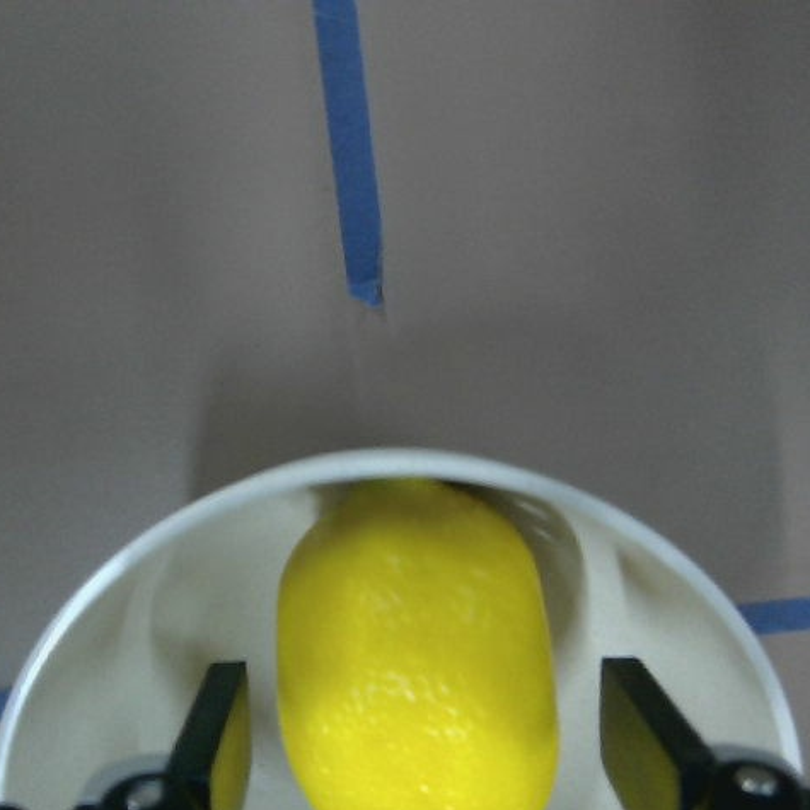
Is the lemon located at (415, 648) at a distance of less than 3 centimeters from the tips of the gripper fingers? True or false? True.
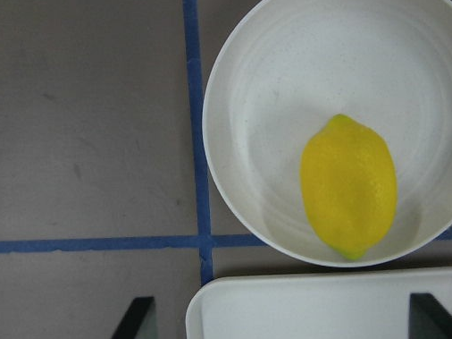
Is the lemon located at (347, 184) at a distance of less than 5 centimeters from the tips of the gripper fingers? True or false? False.
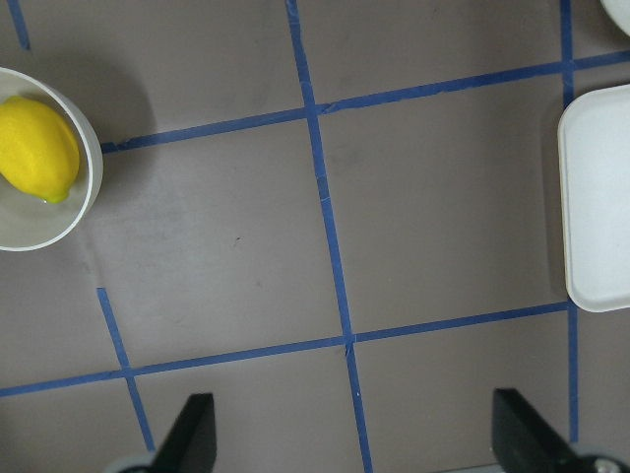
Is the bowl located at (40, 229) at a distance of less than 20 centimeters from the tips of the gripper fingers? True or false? False.
